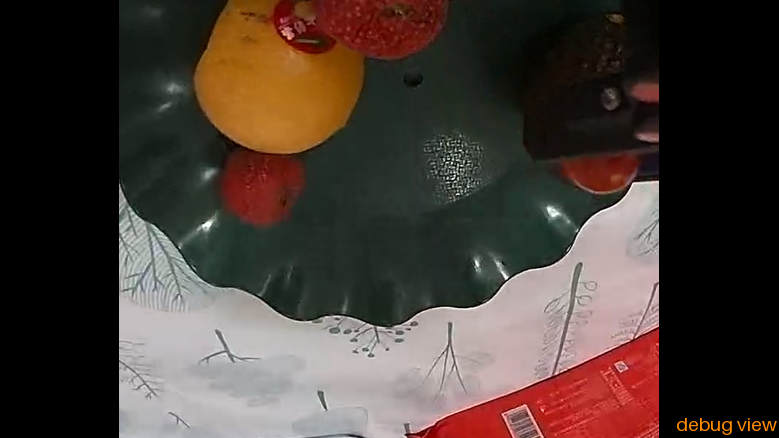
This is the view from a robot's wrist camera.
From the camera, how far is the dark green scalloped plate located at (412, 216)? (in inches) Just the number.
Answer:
9.0
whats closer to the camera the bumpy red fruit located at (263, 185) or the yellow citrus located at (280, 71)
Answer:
yellow citrus
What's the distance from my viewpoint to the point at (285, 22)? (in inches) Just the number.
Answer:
4.8
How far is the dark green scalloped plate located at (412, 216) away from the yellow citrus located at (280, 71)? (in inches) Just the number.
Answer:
4.5
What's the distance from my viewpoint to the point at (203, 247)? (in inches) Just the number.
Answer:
7.7
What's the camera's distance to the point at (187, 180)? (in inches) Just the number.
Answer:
7.1
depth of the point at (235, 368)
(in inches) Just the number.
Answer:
11.5
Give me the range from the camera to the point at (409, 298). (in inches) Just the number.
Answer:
9.6
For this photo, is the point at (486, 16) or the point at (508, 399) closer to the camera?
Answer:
point at (486, 16)
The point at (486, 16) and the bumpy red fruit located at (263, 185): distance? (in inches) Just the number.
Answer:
4.2
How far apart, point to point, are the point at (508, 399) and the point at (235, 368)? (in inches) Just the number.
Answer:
9.0
